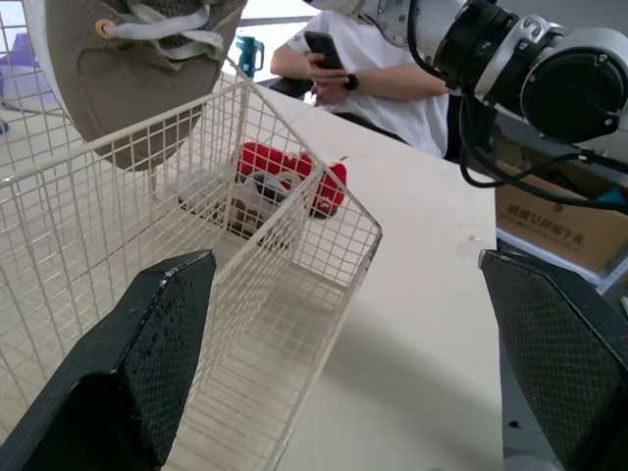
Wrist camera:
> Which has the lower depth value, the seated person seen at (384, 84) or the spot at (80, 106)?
the spot at (80, 106)
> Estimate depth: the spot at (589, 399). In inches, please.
2.4 in
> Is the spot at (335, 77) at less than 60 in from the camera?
yes
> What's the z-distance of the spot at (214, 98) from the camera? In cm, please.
26.7 cm
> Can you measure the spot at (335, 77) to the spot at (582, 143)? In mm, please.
783 mm
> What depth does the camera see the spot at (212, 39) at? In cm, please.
23.7 cm
